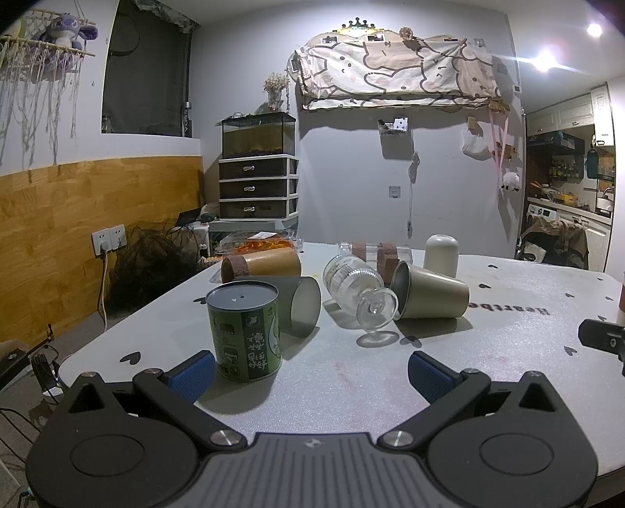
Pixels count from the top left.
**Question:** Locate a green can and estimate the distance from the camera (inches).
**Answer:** (244, 331), 10 in

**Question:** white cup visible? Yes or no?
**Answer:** yes

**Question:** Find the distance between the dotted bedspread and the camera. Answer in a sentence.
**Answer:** This photo doesn't show any dotted bedspread.

